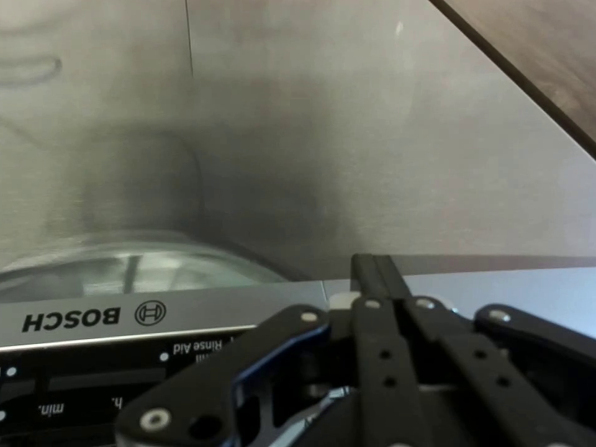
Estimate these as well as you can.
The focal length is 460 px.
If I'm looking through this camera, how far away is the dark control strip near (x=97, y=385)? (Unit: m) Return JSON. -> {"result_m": 0.157}
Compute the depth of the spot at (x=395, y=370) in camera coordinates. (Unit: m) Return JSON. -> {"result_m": 0.092}
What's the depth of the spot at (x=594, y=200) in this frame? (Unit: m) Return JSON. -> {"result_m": 0.268}
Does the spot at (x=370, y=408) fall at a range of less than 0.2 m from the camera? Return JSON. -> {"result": true}
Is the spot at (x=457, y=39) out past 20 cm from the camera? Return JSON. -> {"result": true}
